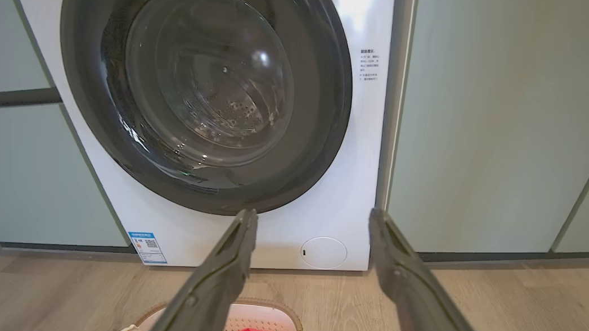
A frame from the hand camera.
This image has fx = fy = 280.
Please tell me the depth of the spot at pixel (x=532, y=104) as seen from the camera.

Approximately 48.2 centimetres.

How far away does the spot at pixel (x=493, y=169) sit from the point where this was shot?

54.4 centimetres or so.

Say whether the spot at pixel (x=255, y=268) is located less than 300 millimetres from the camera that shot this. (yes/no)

no

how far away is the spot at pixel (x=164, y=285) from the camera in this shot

The camera is 72.2 centimetres from the spot at pixel (x=164, y=285).

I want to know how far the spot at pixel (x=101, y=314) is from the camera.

About 66.0 centimetres.

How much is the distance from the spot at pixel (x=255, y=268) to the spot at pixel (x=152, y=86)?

They're about 50.3 centimetres apart.

